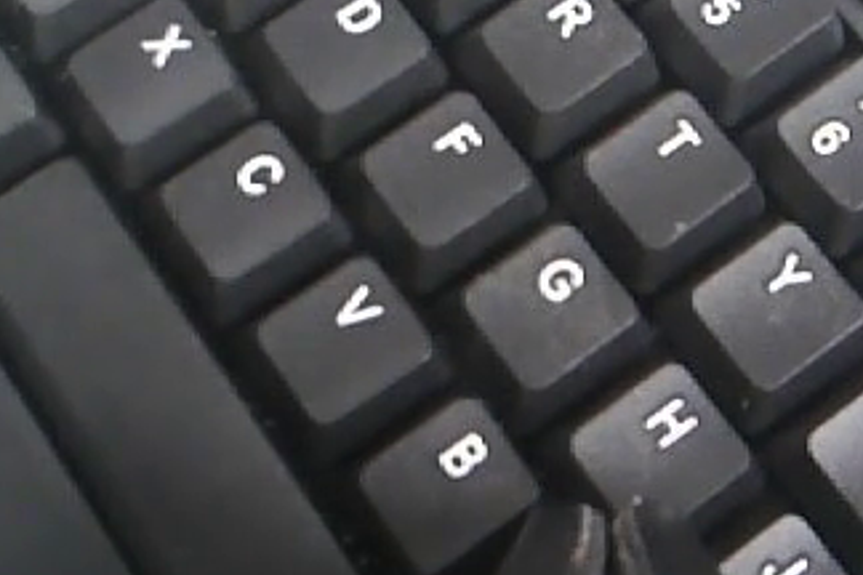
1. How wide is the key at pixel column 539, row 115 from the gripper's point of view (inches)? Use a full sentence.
The estimated width of the key at pixel column 539, row 115 is 0.7 in.
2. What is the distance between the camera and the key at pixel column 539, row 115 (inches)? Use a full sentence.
The estimated depth of the key at pixel column 539, row 115 from the camera is 5.5 in.
